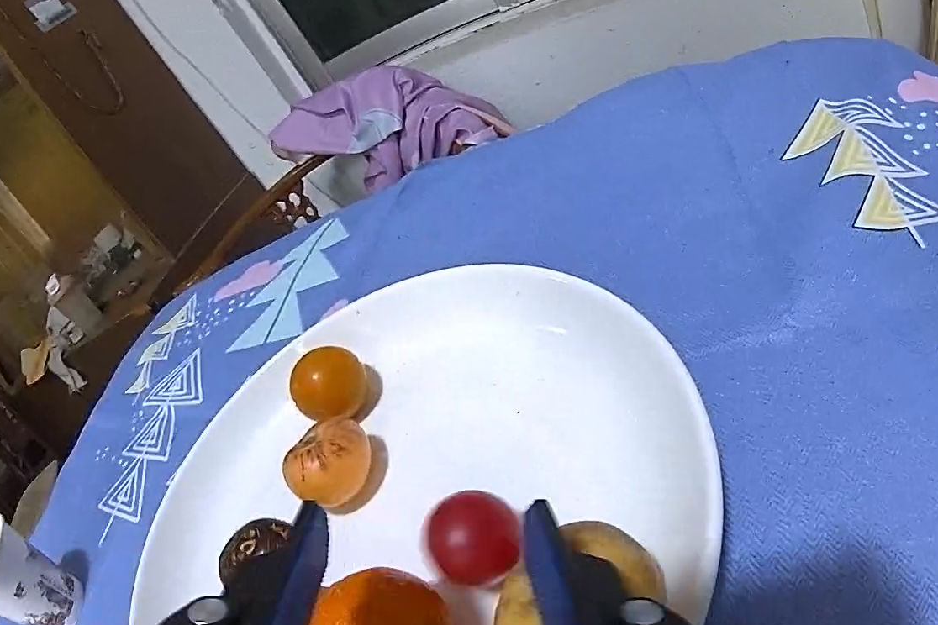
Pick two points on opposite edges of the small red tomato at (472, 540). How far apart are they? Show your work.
Physical size ≈ 2.7 cm
Edges: (472, 491), (472, 585)
Size in pixels = 585 − 491 = 94 px
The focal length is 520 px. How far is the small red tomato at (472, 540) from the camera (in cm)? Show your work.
Distance from the camera = focal length × physical size ÷ size in pixels = 520 × 2.7 ÷ 94 = 14.9 cm
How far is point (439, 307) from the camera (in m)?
0.25
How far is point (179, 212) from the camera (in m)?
1.07
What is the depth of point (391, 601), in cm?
13.2
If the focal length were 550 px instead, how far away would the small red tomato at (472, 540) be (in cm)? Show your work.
Distance from the camera = focal length × physical size ÷ size in pixels = 550 × 2.7 ÷ 94 = 15.8 cm
